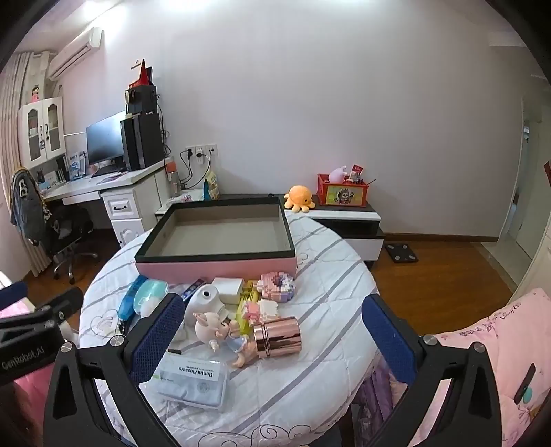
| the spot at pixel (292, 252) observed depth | 33.3 centimeters |
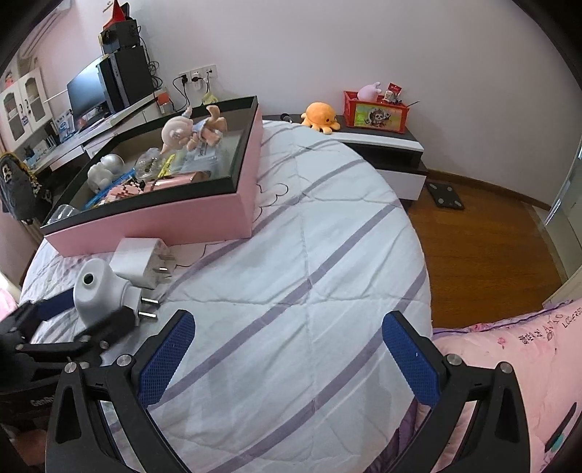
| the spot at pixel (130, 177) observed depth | 23.0 centimeters |
